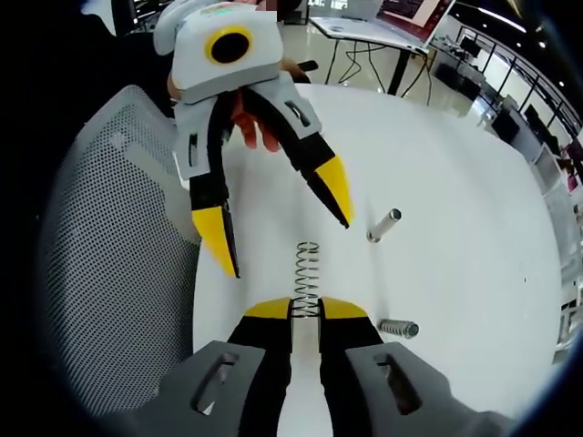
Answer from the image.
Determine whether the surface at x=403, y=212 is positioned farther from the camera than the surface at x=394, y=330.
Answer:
Yes
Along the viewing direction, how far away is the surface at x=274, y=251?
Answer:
About 19.9 centimetres
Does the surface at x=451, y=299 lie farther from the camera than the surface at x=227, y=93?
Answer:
Yes
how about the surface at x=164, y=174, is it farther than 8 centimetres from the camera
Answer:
Yes
